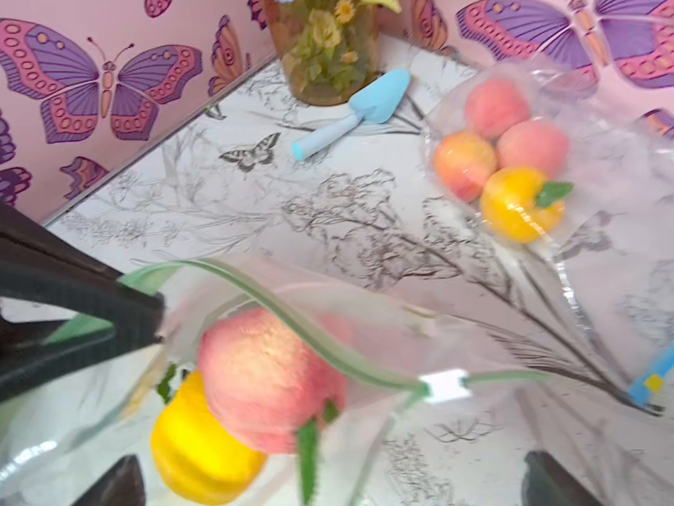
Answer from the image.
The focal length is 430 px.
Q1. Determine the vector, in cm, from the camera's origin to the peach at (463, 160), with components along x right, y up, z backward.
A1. (13.6, 7.1, -44.3)

